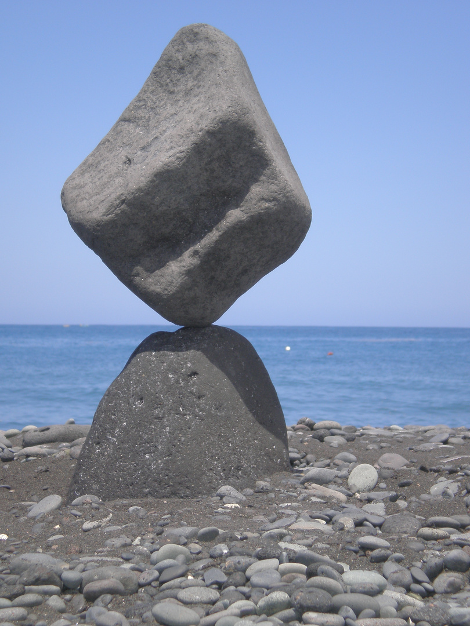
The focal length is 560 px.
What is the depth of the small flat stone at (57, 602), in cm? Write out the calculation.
Endpoints: (46, 599), (66, 611)
Actual size ≈ 9.7 cm
Size in the image = √((66 − 46)² + (611 − 599)²) = 23 px
Depth = focal length × actual size / size in the image = 560 × 9.7 / 23 = 236.2 cm
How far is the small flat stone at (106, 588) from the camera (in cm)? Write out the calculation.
Endpoints: (82, 593), (122, 584)
Actual size ≈ 18.2 cm
Size in the image = √((122 − 82)² + (593 − 584)²) = 41 px
Depth = focal length × actual size / size in the image = 560 × 18.2 / 41 = 248.6 cm
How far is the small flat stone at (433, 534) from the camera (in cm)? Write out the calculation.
Endpoints: (417, 532), (449, 536)
Actual size ≈ 18.1 cm
Size in the image = √((449 − 417)² + (536 − 532)²) = 32 px
Depth = focal length × actual size / size in the image = 560 × 18.1 / 32 = 316.8 cm
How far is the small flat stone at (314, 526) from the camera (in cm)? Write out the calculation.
Endpoints: (289, 526), (334, 532)
Actual size ≈ 26.2 cm
Size in the image = √((334 − 289)² + (532 − 526)²) = 45 px
Depth = focal length × actual size / size in the image = 560 × 26.2 / 45 = 326.0 cm
